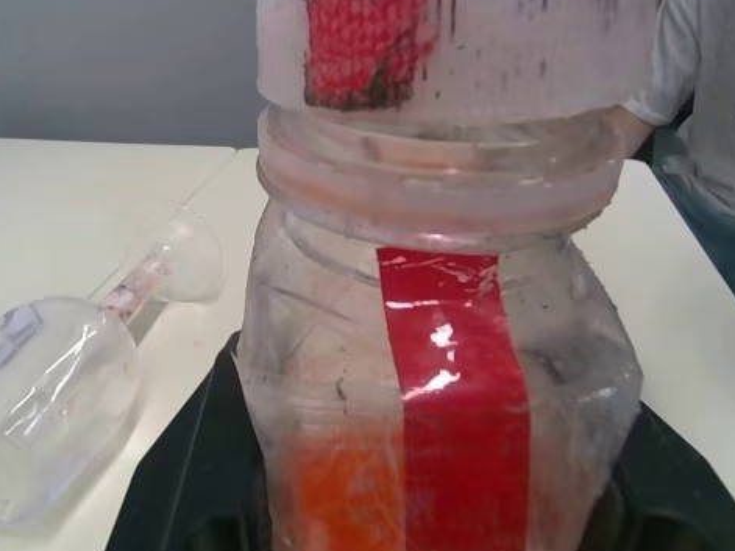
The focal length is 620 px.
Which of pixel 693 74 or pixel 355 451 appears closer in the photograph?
pixel 355 451

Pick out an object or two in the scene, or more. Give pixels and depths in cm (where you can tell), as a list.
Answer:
- drink (353,517): 6.1 cm
- wine glass (39,392)

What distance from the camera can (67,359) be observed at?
0.244m

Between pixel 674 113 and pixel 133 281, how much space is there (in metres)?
1.006

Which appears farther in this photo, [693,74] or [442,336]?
[693,74]

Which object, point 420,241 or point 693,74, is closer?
point 420,241

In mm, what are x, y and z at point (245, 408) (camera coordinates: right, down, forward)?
(-13, 15, 68)

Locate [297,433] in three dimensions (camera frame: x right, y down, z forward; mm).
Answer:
(-7, 16, 60)

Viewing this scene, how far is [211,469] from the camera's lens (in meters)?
0.061

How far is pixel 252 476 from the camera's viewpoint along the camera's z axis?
0.060 metres

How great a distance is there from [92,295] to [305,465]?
348mm

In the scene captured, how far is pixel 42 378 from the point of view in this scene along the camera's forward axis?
0.767 ft

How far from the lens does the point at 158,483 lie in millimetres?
61

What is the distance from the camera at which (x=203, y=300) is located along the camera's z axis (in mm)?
360

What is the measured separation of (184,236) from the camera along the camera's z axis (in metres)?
0.346

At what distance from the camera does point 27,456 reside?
0.217 metres

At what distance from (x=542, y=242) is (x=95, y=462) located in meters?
0.250

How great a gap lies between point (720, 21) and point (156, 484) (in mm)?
1096
